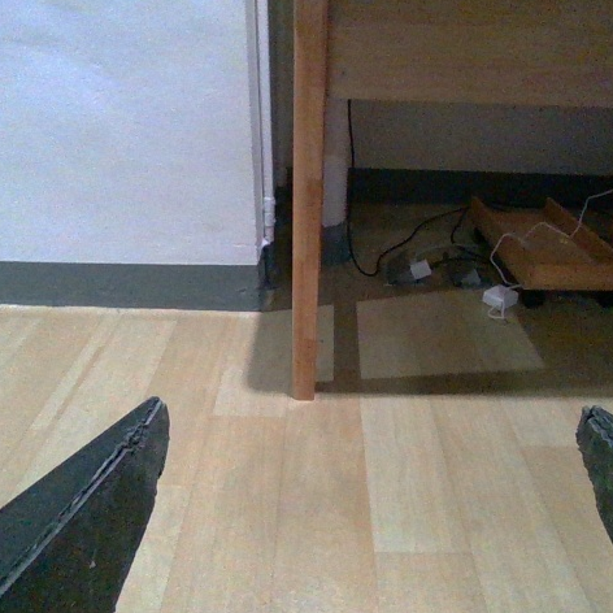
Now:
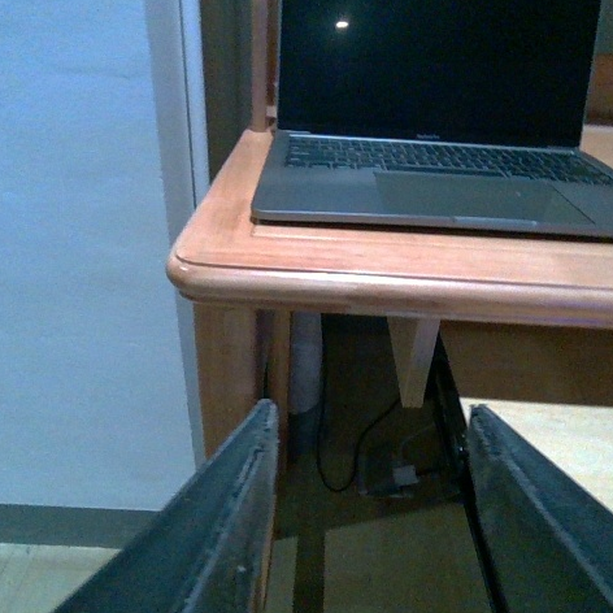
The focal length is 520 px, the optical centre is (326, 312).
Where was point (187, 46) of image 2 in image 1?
out of view
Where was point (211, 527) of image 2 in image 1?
on the gripper
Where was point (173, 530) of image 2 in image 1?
on the gripper
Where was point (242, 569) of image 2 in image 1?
on the gripper
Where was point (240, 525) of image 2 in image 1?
on the gripper
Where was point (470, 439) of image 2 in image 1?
on the gripper
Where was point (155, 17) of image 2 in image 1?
out of view
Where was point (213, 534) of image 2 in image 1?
on the gripper
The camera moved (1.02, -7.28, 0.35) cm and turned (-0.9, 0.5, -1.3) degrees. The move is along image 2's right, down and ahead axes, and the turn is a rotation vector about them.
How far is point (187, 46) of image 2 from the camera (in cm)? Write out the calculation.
Match in image 1: out of view, so can't triangulate
Depth by eye ≈ 53.0 cm
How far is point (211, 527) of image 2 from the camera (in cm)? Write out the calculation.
Match in image 1: it moves with the camera, so can't triangulate
Depth by eye ≈ 6.7 cm
